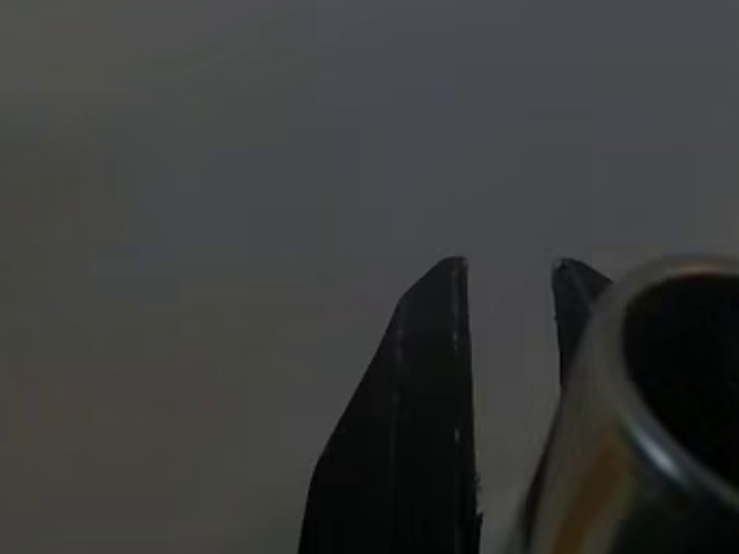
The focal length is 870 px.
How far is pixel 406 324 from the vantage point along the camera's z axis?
0.086 metres

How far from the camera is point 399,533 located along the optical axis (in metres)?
0.069

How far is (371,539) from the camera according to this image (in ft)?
0.230

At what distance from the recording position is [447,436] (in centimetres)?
7.2

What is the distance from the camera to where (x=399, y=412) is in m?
0.075

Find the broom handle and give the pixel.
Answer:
(714, 468)

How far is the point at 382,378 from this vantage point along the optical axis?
8.0 centimetres

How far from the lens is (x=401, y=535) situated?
0.069 metres
